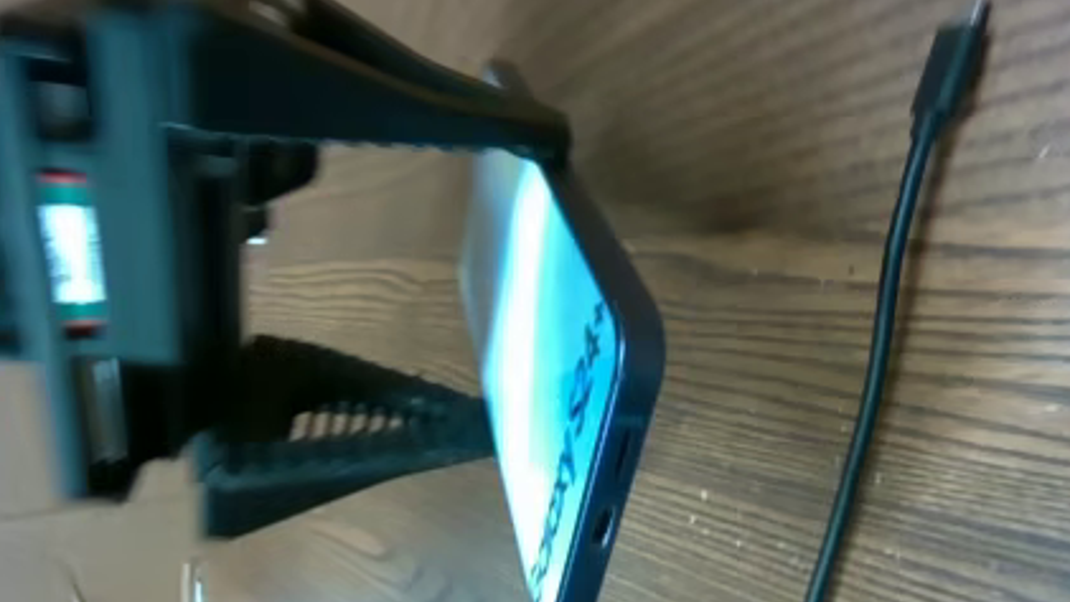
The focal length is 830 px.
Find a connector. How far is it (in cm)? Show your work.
Location: (961, 39)
Endpoints: (930, 132), (974, 2)
Apparent span = sqrt((974 - 930)**2 + (132 - 2)**2) = 137 px
True span ~ 3.3 cm
Depth = focal length * true span / apparent span = 830 * 3.3 / 137 = 20.0 cm
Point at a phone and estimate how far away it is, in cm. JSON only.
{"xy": [565, 323], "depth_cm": 14.7}
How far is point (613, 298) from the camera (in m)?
0.127
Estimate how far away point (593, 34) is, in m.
0.293
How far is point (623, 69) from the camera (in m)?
0.282
